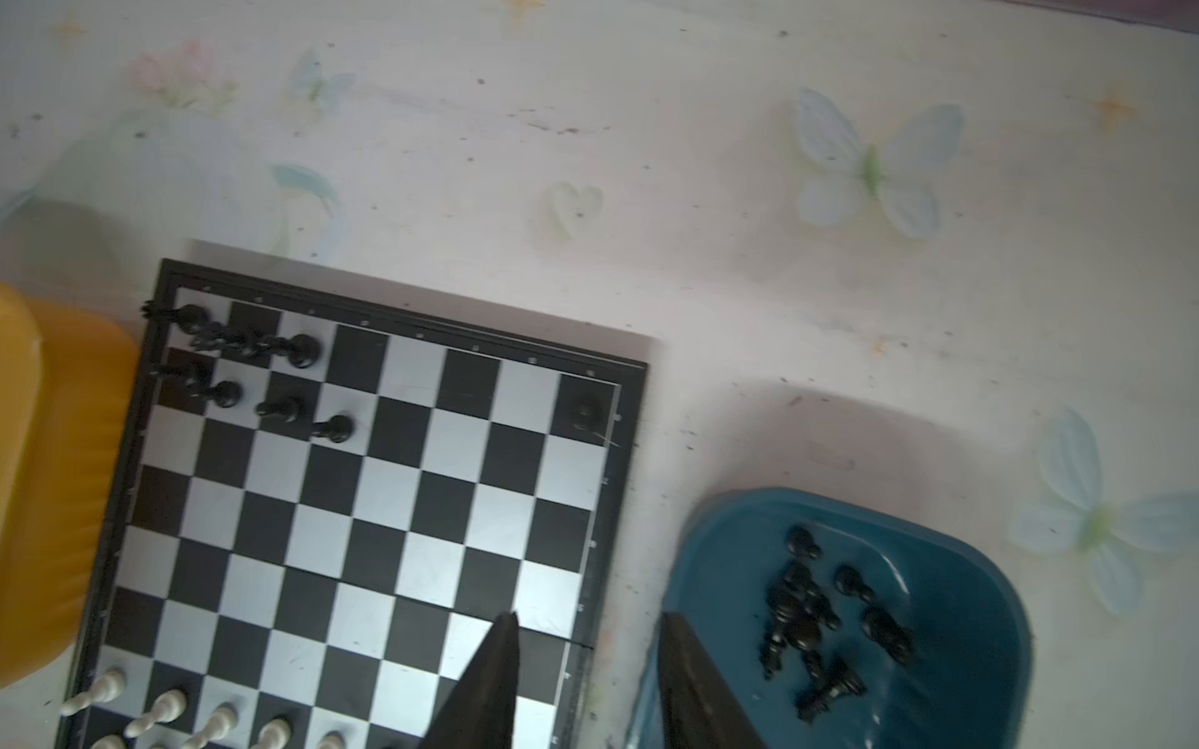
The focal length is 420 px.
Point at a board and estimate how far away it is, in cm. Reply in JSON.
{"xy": [305, 578], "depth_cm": 25.6}
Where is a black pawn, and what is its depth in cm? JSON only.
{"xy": [281, 409], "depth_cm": 25.1}
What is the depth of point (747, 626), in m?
0.257
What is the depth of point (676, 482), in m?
0.266
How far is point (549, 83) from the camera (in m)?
0.281
